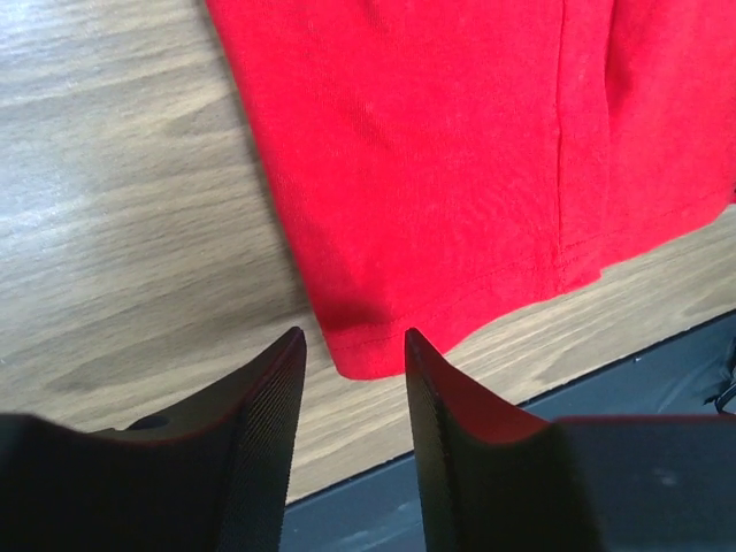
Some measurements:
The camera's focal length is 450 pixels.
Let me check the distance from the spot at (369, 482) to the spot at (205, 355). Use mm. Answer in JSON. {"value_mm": 125}
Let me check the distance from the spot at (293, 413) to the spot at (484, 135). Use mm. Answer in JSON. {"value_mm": 109}
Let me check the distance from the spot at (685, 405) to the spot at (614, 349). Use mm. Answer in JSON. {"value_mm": 132}
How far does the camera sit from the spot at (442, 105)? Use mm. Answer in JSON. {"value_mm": 141}
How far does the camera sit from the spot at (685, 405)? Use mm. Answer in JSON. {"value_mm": 336}
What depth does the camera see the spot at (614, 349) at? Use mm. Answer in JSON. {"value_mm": 262}
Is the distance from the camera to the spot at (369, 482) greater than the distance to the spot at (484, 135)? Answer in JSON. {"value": true}
